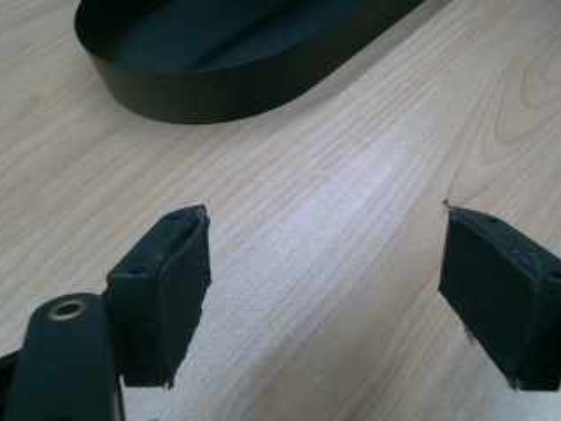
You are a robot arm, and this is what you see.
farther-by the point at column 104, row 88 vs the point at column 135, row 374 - 0.151 metres
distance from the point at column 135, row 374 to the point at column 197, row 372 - 0.059 metres
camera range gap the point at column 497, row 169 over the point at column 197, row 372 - 0.033 metres
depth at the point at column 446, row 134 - 0.175 metres
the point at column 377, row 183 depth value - 0.163 metres
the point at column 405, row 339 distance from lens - 0.125 metres
